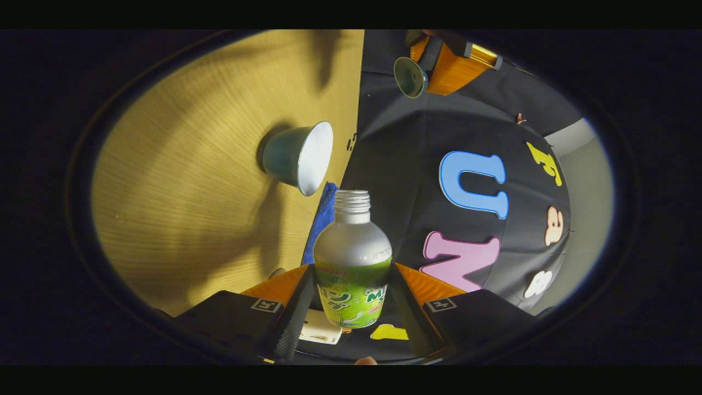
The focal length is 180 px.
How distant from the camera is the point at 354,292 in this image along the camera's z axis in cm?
10.6

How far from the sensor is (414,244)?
1.539ft

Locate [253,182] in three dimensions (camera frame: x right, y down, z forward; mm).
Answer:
(-83, -18, 128)

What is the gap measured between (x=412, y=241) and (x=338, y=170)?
30.8 cm

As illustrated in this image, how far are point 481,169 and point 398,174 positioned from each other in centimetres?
29.7

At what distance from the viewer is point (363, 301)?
110 mm

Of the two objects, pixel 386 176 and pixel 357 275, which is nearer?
pixel 357 275

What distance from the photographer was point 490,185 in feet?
1.447

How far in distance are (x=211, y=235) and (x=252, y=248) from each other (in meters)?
0.064

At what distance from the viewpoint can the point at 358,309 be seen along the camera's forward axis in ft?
0.366

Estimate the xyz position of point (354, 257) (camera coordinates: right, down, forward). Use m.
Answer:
(0.002, 0.039, 0.104)

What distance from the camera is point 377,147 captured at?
0.538 metres

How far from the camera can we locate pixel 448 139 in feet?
1.567

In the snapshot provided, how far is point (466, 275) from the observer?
42.1 cm

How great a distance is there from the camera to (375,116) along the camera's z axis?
0.526 meters

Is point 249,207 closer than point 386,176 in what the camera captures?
Yes

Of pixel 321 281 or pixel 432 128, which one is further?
pixel 432 128

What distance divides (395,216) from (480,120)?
487 mm

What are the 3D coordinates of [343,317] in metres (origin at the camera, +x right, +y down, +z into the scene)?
(-0.008, 0.112, 0.117)

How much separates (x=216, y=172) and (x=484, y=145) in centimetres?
67.7

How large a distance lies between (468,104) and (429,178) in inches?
13.49
